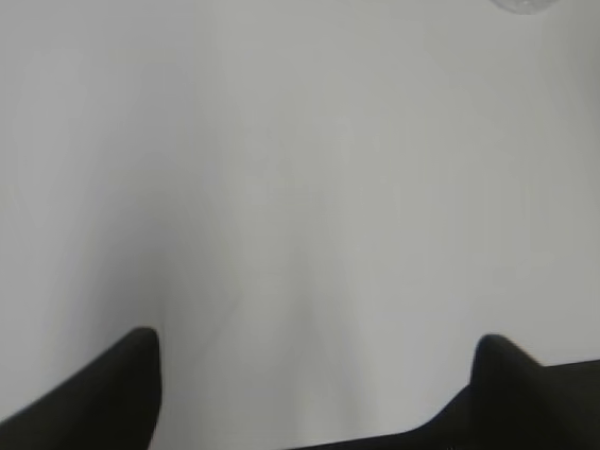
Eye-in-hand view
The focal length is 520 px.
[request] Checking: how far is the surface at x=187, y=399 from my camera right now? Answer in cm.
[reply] Approximately 27.8 cm.
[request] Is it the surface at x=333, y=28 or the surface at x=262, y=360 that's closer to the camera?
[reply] Looks like the surface at x=262, y=360.
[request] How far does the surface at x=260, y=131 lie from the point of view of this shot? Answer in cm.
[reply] I'd say 34.1 cm.
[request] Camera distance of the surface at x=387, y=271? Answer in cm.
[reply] Close to 30.8 cm.
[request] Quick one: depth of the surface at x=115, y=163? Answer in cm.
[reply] Roughly 32.8 cm.
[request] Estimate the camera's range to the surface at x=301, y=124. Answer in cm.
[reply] It's 34.4 cm away.
